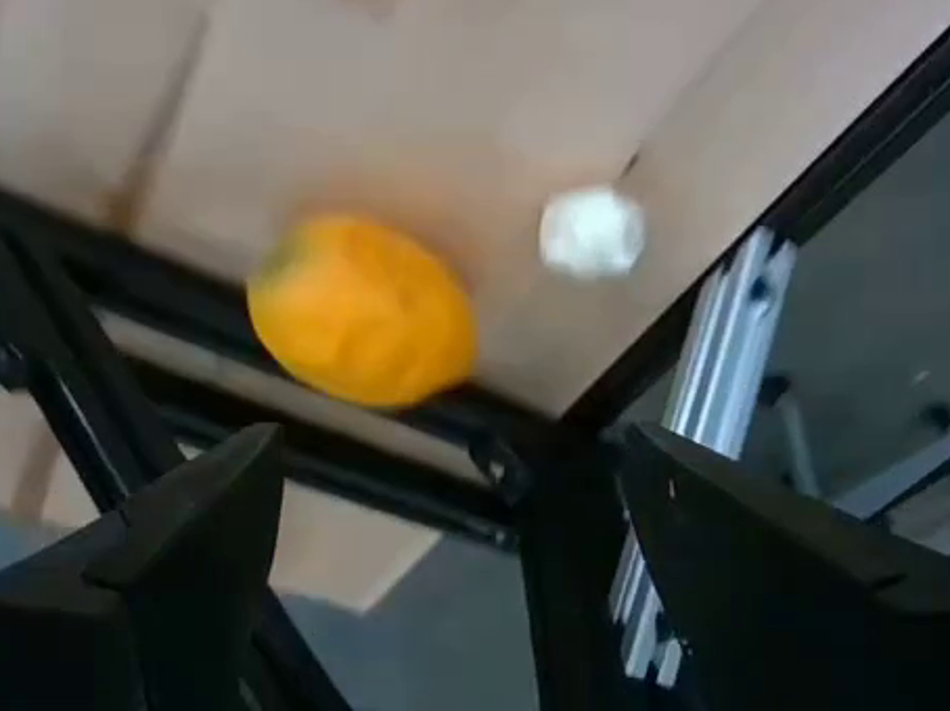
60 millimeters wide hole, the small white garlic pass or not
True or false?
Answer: True.
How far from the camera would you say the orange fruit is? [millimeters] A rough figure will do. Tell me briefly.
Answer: 198 millimeters.
